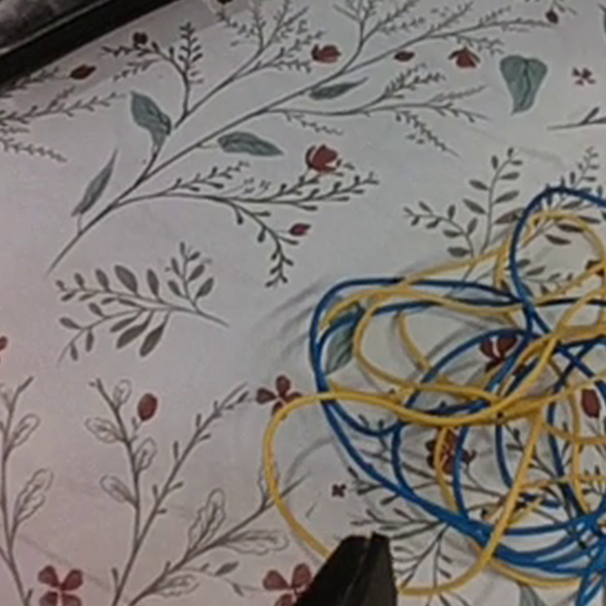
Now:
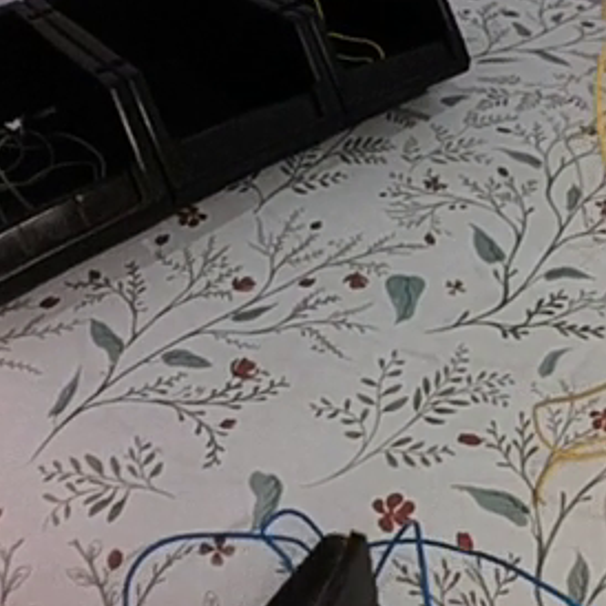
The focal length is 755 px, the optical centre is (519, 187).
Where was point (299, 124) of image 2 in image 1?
out of view
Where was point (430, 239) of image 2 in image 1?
[552, 17]
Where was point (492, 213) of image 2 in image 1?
out of view
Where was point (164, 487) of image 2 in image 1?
[214, 311]
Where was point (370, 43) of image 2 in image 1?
out of view
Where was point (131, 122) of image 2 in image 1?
out of view
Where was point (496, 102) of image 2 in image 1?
out of view
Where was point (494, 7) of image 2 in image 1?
out of view
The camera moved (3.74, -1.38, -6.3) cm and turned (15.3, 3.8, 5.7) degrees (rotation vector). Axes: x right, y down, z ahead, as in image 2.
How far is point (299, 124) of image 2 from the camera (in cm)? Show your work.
Same point in image 1: out of view, so can't triangulate
Depth ≈ 40.9 cm
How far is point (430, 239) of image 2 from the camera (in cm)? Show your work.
Same point in image 1: (552, 17)
Lens distortion: small
With the camera's turn undone = (552, 17) rotated by (-15.3, -3.8, -5.7) degrees = (495, 221)
Parallax in x = 495 - 430 = 65 px
Pixels from centre = 495 - 519 = -24 px
Depth = (focal length × move right - pixels from centre × move ahead) / parallax = (755 × 3.74 - (-24) × (-6.3)) / 65 = (2823.7 - 151.2) / 65 = 2672.5 / 65 = 41.1 cm
